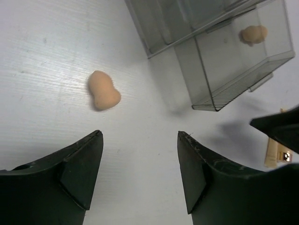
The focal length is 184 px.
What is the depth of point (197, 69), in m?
0.250
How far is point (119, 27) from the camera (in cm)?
29.4
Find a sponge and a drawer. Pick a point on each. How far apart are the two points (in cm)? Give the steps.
Sponge: pixel (253, 34), depth ≈ 40.7 cm
Drawer: pixel (233, 70), depth ≈ 41.8 cm
Gap in the image plane ≈ 8.8 cm
Depth gap = 41.8 - 40.7 = 1.1 cm
Total distance = √(gap in the image plane² + depth gap²) = √(8.8² + 1.1²) = 8.9 cm
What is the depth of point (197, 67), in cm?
24.9
